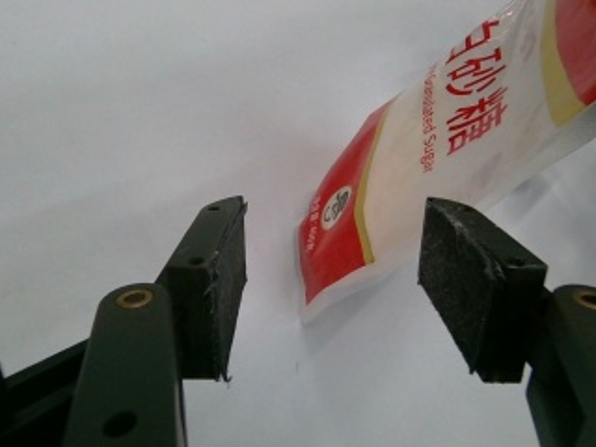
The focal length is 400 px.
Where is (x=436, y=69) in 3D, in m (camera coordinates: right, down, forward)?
(0.057, -0.064, 0.167)

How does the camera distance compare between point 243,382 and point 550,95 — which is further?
point 243,382

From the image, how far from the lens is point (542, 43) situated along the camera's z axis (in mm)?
114

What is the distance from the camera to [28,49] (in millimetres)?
192

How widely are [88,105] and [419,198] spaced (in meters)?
0.162

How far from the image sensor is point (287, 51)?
0.909ft

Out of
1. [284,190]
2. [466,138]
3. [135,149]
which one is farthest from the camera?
[284,190]

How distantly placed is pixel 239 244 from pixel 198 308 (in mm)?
26

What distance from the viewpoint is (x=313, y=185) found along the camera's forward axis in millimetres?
234

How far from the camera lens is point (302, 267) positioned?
188mm

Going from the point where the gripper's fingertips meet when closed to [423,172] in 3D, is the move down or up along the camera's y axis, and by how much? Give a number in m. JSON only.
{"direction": "up", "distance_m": 0.023}

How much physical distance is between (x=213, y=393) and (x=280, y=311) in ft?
0.153

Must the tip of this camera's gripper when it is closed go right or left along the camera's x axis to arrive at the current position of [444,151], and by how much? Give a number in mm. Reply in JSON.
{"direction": "right", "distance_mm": 40}

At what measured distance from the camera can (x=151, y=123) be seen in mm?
204

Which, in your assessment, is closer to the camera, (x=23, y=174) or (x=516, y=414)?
(x=23, y=174)

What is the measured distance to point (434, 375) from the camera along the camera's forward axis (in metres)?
0.211

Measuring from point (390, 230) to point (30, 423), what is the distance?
4.24 inches

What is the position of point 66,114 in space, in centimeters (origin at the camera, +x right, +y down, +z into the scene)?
(-10.8, -5.1, 18.5)

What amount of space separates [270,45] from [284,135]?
2.96 inches

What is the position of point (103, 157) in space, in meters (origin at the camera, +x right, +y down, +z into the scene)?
(-0.090, -0.031, 0.184)

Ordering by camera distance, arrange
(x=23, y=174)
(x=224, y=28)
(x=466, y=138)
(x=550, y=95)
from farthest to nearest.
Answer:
(x=224, y=28)
(x=23, y=174)
(x=466, y=138)
(x=550, y=95)

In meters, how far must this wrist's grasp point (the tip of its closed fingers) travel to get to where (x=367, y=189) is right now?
0.054

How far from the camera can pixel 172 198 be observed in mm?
190

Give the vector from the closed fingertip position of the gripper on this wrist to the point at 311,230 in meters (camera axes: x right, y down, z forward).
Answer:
(-0.003, -0.003, 0.075)

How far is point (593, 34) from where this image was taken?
92mm

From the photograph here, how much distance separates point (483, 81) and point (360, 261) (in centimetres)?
7.7

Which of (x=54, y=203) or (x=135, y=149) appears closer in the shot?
(x=54, y=203)
